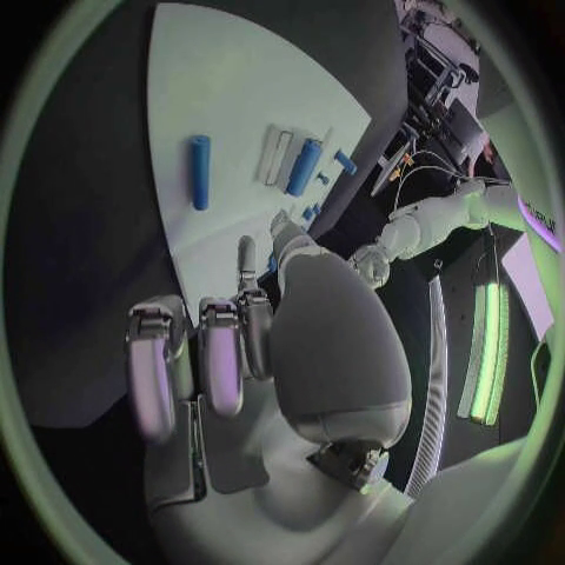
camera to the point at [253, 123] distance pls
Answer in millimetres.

113 millimetres.

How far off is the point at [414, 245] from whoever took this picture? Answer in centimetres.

Its depth is about 30.6 centimetres.

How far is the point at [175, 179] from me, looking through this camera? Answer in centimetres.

About 9.9 centimetres.

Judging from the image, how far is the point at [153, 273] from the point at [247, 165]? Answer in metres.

Roughly 0.138 metres.

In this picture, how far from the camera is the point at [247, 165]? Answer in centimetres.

Around 14.5 centimetres.

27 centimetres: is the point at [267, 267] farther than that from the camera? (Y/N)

Y.

